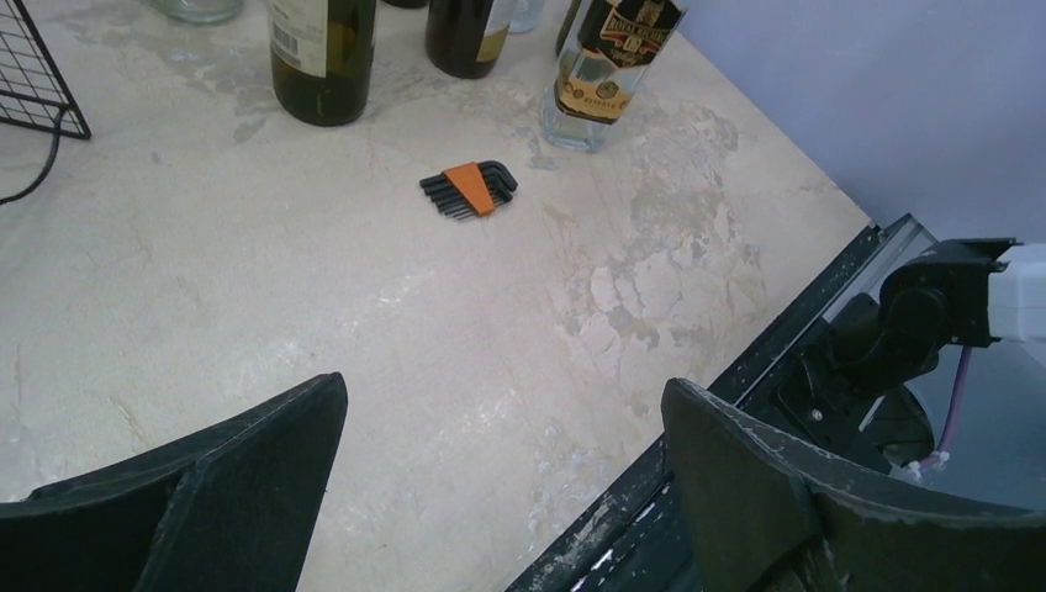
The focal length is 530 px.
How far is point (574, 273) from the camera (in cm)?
44.5
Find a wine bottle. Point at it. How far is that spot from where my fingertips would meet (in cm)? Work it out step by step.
Where the fingertips would meet: pixel (503, 386), depth ≈ 14.8 cm
Wine bottle: pixel (466, 27), depth ≈ 47.2 cm
Forward = object depth − fingertip depth = 47.2 − 14.8 = 32.4 cm
Right of the fingertips ≈ -4.9 cm
Down from the fingertips ≈ -26.6 cm
Distance = √(forward² + right² + down²) = √(32.4² + (-4.9)² + (-26.6)²) = 42.2 cm
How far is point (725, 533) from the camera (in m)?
0.101
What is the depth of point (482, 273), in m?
0.414
